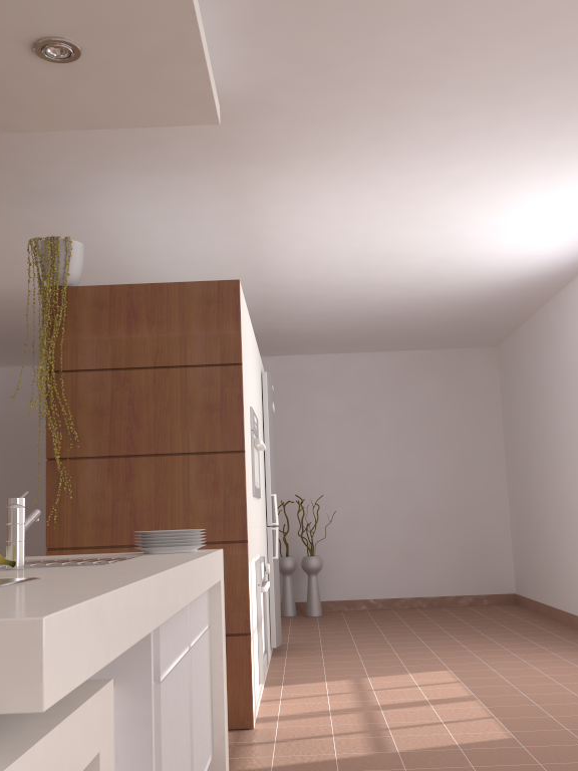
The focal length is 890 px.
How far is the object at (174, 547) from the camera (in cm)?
292.4
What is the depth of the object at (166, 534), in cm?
292.8
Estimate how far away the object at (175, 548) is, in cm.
292.2
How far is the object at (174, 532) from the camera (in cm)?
293.0
